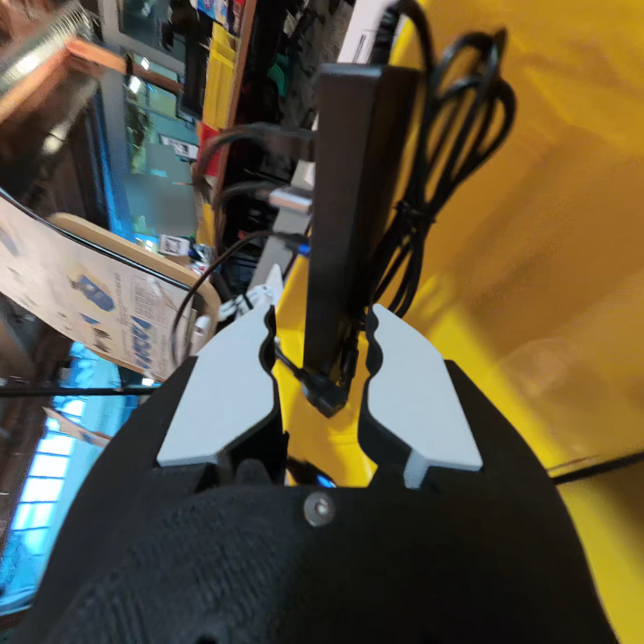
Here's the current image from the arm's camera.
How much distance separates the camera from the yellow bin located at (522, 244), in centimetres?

The distance between the lens and the yellow bin located at (522, 244) is 15.6 centimetres.

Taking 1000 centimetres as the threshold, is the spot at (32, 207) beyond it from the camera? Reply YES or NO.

NO.

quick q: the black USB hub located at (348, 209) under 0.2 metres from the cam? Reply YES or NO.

YES.

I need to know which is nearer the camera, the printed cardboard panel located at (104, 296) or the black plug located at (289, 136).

Checking the printed cardboard panel located at (104, 296) against the black plug located at (289, 136), the one with less depth is the black plug.

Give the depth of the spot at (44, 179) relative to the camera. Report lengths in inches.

The spot at (44, 179) has a depth from the camera of 176.9 inches.

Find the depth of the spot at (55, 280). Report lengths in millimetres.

The distance between the lens and the spot at (55, 280) is 413 millimetres.

